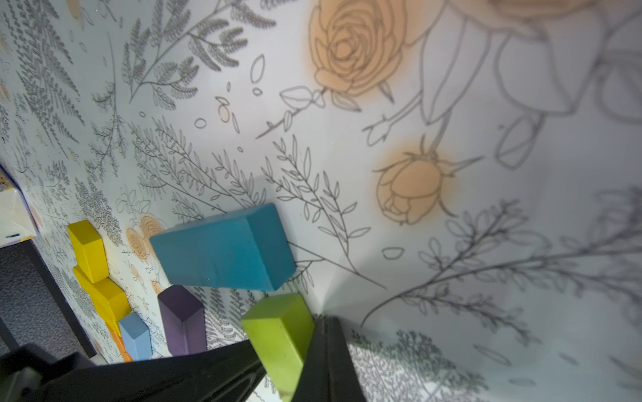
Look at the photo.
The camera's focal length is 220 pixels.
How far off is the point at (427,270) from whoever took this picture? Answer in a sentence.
The estimated depth of the point at (427,270) from the camera is 0.068 metres.
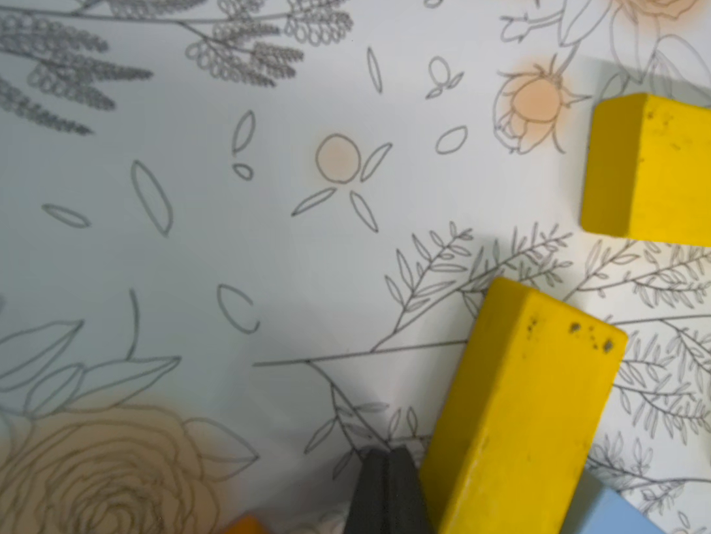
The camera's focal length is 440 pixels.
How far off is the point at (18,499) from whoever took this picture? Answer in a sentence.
The estimated depth of the point at (18,499) from the camera is 0.084 metres.
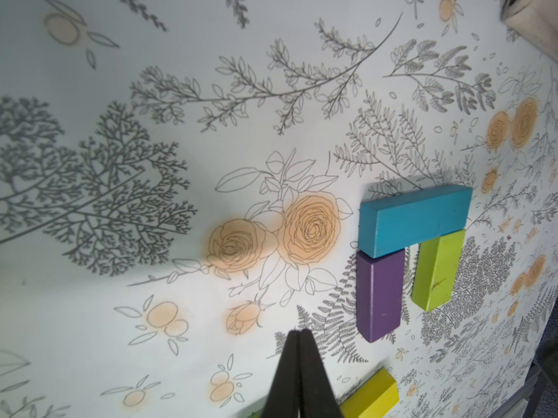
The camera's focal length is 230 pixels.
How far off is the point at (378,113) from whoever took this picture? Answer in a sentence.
The estimated depth of the point at (378,113) from the camera is 0.125 metres.
